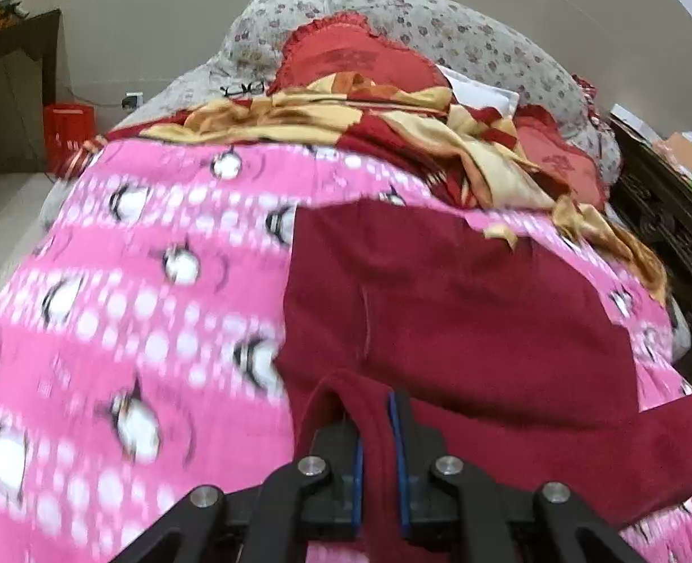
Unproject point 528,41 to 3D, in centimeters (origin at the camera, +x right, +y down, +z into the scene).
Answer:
(54.6, -77.1, 78.1)

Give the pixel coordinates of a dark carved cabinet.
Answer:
(687, 260)

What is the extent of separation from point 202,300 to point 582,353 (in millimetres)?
384

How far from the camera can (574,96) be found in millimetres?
840

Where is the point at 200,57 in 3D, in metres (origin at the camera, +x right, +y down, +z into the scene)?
(-0.554, -0.843, 1.018)

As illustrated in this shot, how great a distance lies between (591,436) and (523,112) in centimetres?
94.5

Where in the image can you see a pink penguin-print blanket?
[122,317]

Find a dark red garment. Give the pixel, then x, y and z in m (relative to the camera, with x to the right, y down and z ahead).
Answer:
[455,317], at (0.099, 0.032, 0.300)

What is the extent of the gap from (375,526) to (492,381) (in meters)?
0.227

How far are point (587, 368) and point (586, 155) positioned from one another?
0.901 metres

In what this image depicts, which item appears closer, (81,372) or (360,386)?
(360,386)

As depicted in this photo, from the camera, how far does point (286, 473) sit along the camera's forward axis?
0.071 metres

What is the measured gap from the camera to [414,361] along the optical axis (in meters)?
0.257

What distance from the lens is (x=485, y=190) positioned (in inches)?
16.02

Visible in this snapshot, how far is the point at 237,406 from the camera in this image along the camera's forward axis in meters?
0.225

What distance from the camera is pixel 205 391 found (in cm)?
22.3

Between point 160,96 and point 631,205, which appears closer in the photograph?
point 160,96

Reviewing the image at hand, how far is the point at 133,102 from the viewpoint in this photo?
1.097 meters

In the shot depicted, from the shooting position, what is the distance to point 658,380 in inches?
14.61

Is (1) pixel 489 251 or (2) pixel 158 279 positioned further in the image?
(1) pixel 489 251
